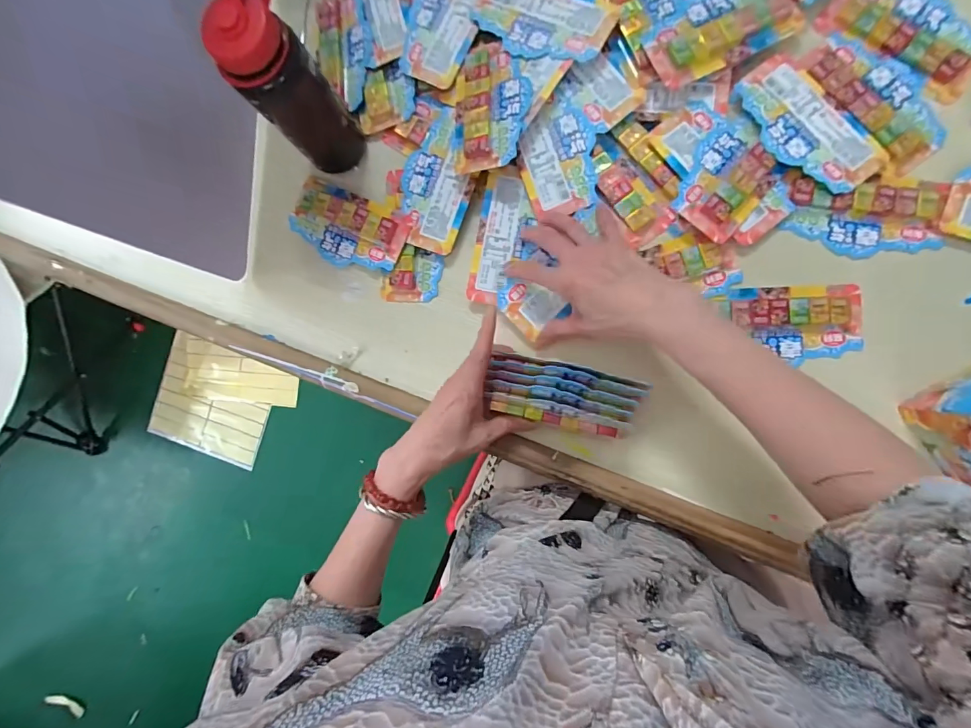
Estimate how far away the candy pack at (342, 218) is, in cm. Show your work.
Endpoints: (295, 206), (401, 250)
Real size ≈ 12.6 cm
Size in the image = √((401 − 295)² + (250 − 206)²) = 115 px
Focal length ≈ 420 px
Distance from the camera = focal length × real size ÷ size in the image = 420 × 12.6 ÷ 115 = 46.0 cm
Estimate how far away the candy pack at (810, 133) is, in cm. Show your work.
Endpoints: (748, 73), (861, 183)
Real size ≈ 14.8 cm
Size in the image = √((861 − 748)² + (183 − 73)²) = 158 px
Distance from the camera = focal length × real size ÷ size in the image = 420 × 14.8 ÷ 158 = 39.3 cm
